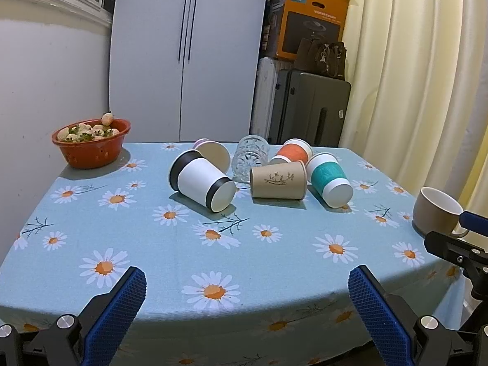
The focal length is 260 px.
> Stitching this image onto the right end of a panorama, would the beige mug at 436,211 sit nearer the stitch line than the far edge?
No.
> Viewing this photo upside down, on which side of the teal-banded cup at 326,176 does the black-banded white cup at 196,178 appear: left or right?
Right.
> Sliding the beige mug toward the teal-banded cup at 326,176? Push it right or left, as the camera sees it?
Left.
